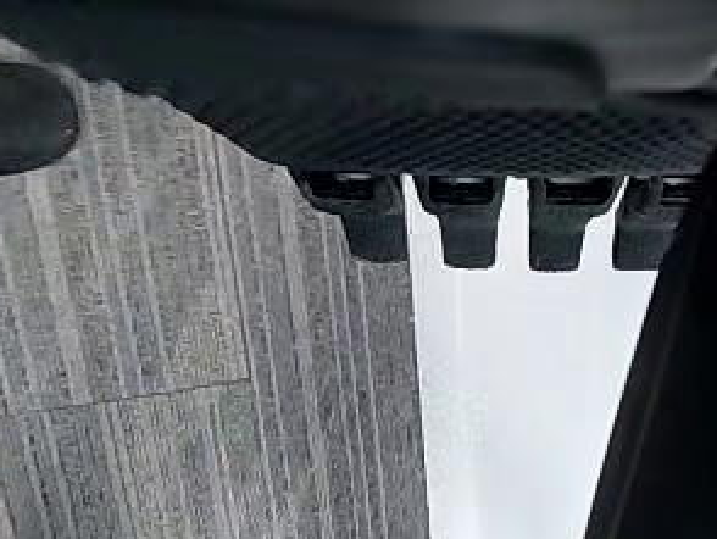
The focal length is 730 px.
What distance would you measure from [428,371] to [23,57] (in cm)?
36.1

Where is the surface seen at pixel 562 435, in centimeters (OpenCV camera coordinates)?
(13.3, 10.8, 45.6)

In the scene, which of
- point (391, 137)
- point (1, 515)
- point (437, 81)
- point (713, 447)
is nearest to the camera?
point (713, 447)

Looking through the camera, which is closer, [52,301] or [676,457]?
[676,457]

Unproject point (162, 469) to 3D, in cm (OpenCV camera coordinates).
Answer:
(-15.1, 15.8, 59.8)

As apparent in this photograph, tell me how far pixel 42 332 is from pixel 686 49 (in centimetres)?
57.8

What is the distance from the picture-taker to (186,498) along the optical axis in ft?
1.98

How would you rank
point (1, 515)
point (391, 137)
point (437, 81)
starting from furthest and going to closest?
point (1, 515)
point (391, 137)
point (437, 81)

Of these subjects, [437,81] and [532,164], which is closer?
[437,81]

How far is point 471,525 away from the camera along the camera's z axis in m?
0.59

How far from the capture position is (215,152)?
59.4cm

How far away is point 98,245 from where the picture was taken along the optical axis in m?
0.58

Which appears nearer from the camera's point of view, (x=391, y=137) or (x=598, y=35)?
(x=598, y=35)

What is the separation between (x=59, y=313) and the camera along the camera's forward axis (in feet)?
1.88

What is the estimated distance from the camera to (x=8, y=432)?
570 mm

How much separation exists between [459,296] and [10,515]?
365mm

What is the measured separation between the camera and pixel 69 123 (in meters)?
0.56

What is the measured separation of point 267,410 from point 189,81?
0.57 metres

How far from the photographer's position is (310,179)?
11.7 cm

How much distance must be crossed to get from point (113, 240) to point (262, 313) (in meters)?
0.11

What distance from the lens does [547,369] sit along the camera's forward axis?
466mm

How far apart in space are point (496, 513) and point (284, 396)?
20.1 cm

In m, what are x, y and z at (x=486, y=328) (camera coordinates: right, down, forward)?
(0.095, 0.042, 0.539)
